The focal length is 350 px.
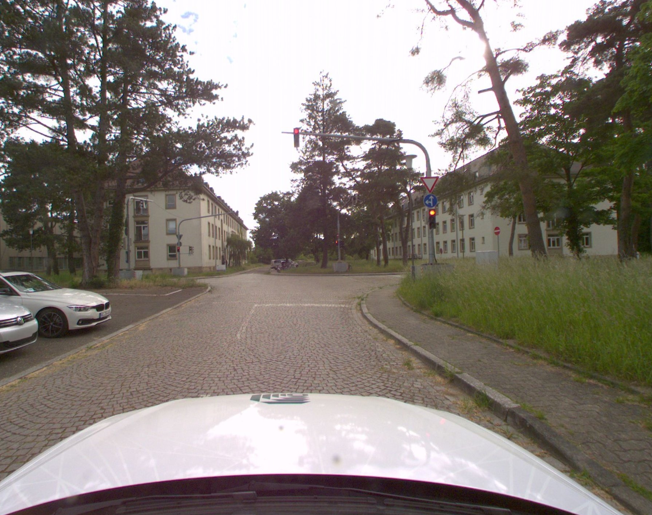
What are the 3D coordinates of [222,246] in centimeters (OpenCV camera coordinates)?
(-1973, -197, 6447)

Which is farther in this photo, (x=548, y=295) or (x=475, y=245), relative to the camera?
(x=475, y=245)

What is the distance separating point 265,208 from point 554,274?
178 ft

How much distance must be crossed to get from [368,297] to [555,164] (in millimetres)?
19750

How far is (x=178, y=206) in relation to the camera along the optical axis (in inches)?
1831

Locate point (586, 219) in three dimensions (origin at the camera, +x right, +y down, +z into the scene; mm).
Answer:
(16717, -2478, 26097)

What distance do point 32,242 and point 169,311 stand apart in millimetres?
37325

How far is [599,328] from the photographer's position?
4.73 meters

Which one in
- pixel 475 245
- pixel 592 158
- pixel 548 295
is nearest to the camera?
pixel 548 295

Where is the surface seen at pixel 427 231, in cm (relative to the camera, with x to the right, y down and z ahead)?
(1930, -502, 7412)

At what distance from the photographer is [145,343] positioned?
655cm

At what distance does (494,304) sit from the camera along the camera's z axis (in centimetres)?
701

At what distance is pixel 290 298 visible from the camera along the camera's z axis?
47.3ft

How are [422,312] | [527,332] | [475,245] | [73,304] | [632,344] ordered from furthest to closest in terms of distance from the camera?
1. [475,245]
2. [422,312]
3. [73,304]
4. [527,332]
5. [632,344]

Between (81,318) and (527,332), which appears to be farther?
(81,318)

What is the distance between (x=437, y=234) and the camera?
6943cm

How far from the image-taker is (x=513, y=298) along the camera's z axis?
22.6 feet

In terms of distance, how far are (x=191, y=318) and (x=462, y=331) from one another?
681 centimetres

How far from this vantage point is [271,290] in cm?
1805

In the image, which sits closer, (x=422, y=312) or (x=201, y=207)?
(x=422, y=312)

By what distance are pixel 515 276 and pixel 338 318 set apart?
164 inches

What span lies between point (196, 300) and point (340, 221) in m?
27.1

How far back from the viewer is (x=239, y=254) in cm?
6613
